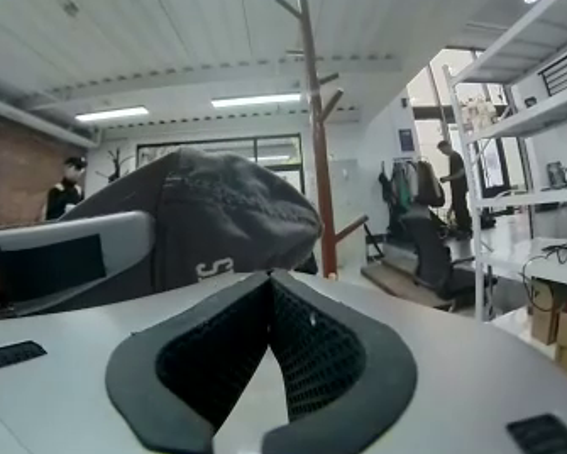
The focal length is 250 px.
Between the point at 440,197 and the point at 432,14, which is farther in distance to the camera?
the point at 440,197

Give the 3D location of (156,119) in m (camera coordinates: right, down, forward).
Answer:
(-2.395, -1.903, 4.111)

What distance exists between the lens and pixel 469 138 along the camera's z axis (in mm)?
1351

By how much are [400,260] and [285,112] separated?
3245mm

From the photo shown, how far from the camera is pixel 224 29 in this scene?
190.1 cm

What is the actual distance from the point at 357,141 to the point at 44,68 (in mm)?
5000

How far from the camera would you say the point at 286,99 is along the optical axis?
2912mm

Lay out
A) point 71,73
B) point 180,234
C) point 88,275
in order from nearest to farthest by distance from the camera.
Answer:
point 88,275, point 180,234, point 71,73

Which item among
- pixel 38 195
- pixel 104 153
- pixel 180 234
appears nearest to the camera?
pixel 180 234

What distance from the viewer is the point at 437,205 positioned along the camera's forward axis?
4074mm

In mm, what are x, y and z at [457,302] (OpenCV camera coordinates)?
(1563, 760, 2168)

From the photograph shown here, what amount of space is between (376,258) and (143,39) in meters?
4.738

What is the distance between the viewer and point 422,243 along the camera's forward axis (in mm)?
1817

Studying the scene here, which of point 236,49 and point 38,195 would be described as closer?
point 236,49

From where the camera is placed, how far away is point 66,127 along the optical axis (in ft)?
11.326

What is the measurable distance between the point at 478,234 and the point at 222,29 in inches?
106.43

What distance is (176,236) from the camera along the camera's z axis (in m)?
0.134

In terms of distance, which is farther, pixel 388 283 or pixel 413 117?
pixel 413 117

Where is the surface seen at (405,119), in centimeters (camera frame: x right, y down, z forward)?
(240.6, -195.2, 437.7)

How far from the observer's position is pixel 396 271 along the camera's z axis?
134.42 inches

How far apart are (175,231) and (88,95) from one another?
393.2 cm

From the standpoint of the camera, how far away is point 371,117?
432.0 centimetres

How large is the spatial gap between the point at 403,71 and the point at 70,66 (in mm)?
4272
